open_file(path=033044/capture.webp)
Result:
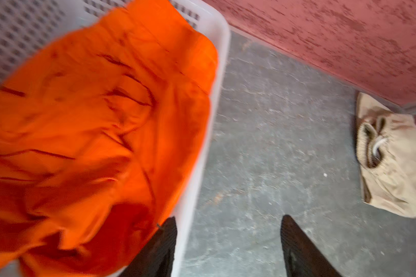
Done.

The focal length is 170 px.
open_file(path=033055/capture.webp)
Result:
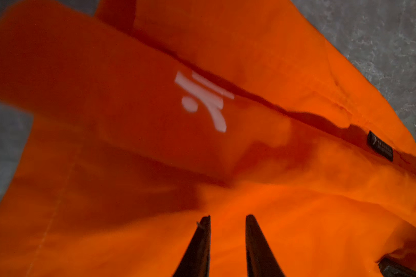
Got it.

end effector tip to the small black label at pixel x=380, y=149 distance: 16.1 cm
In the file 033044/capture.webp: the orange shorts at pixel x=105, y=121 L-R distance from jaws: 15.4 cm to the left
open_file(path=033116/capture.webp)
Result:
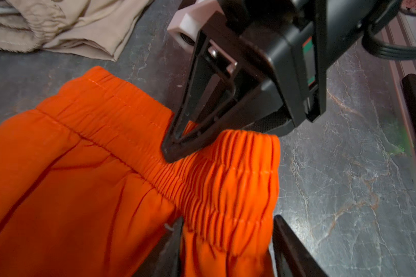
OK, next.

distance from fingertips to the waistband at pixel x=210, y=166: 3.4 cm
